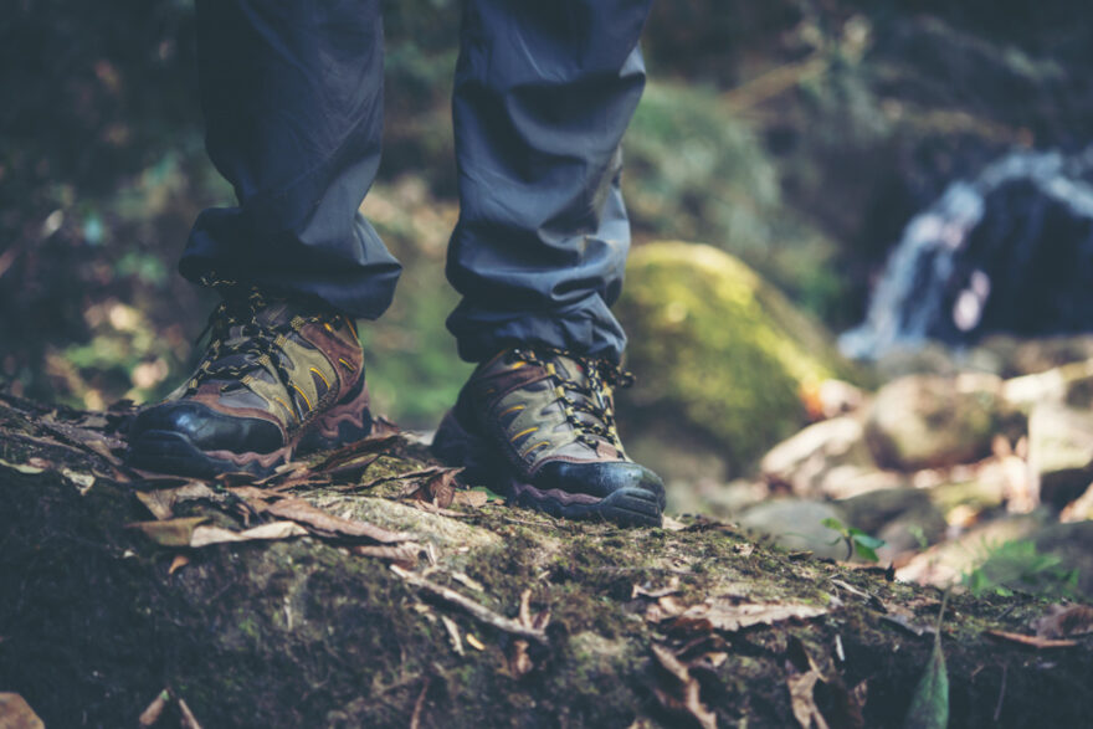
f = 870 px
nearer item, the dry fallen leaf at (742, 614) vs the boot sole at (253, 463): dry fallen leaf
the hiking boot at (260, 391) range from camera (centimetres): 88.3
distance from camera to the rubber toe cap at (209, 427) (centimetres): 81.2
